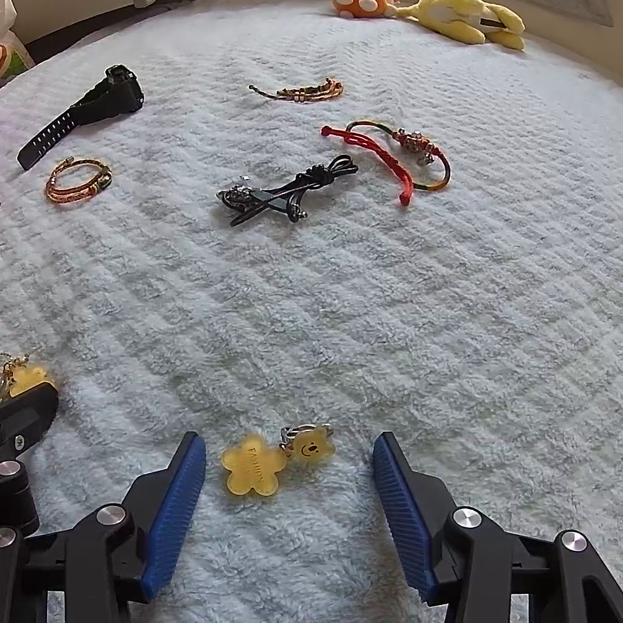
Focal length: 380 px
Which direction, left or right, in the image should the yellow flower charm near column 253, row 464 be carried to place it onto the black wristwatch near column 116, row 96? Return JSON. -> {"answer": "left"}
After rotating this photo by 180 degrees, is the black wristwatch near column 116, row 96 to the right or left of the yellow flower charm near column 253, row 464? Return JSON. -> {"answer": "right"}
